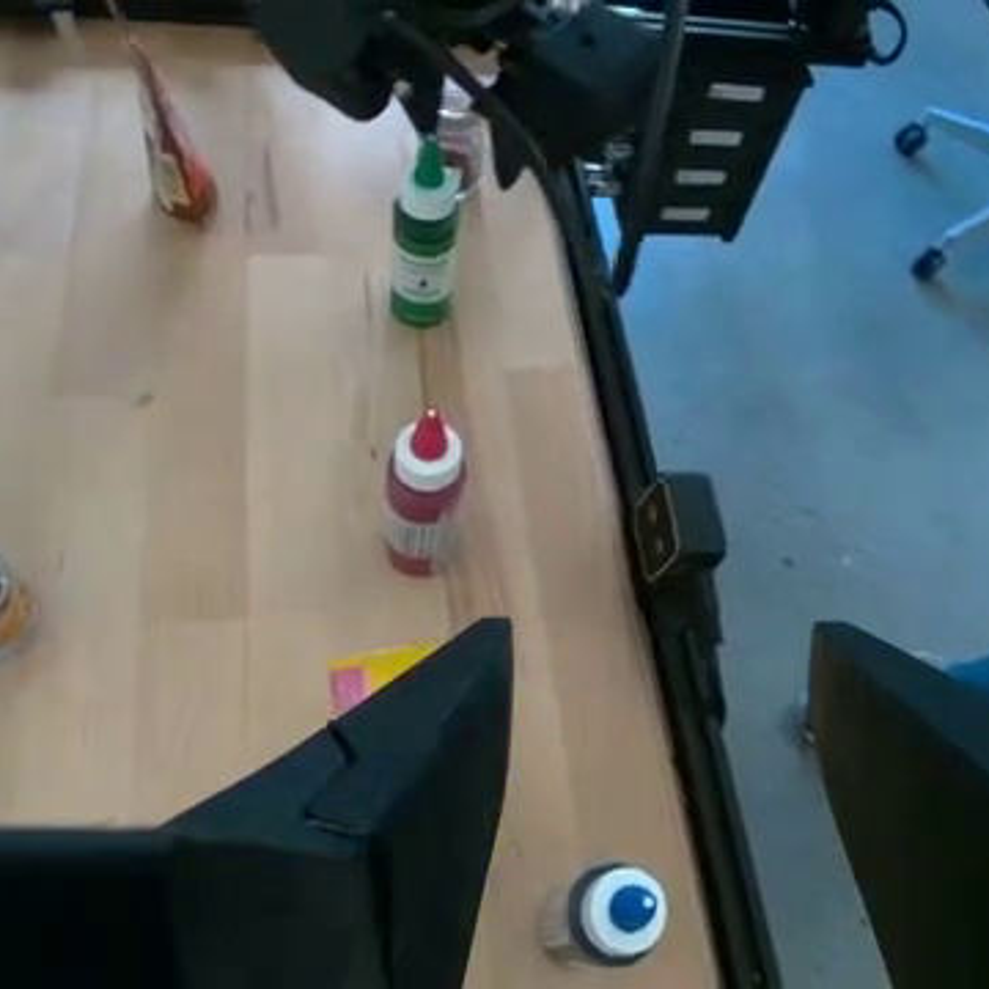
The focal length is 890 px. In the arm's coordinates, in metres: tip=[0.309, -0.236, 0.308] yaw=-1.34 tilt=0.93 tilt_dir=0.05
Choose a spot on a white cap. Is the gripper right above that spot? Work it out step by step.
White cap: pixel (627, 896)
Spot straight below the gripper: (436, 937)
Error right in the picture: about 0.054 m
Error up in the picture: about 0.003 m
Picture right, in the arm's axes = (cos(yaw), sin(yaw)) = (cos(-1.34), sin(-1.34)) = (0.229, -0.973)
Picture up, in the arm's axes = (-sin(yaw), cos(yaw)) = (0.973, 0.229)
Move = error right * picture right + error up * picture up = 0.054 * (0.229, -0.973) + 0.003 * (0.973, 0.229) = (0.015, -0.052) m
New position = tip + move = (0.309, -0.236) + (0.015, -0.052) = (0.324, -0.288) m
Length of the move = sqrt(0.015^2 + (-0.052)^2) = 0.054 m
Lined up (within 0.02 m)? 0.054 >= 0.02, so no
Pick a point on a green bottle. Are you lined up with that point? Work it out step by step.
Green bottle: pixel (424, 215)
Spot straight below the gripper: (436, 937)
Error right in the picture: about -0.041 m
Error up in the picture: about 0.316 m
Picture right, in the arm's axes = (cos(yaw), sin(yaw)) = (cos(-1.34), sin(-1.34)) = (0.229, -0.973)
Picture up, in the arm's axes = (-sin(yaw), cos(yaw)) = (0.973, 0.229)
Move = error right * picture right + error up * picture up = -0.041 * (0.229, -0.973) + 0.316 * (0.973, 0.229) = (0.298, 0.112) m
New position = tip + move = (0.309, -0.236) + (0.298, 0.112) = (0.607, -0.124) m
Length of the move = sqrt(0.298^2 + 0.112^2) = 0.318 m
Lined up (within 0.02 m)? 0.318 >= 0.02, so no
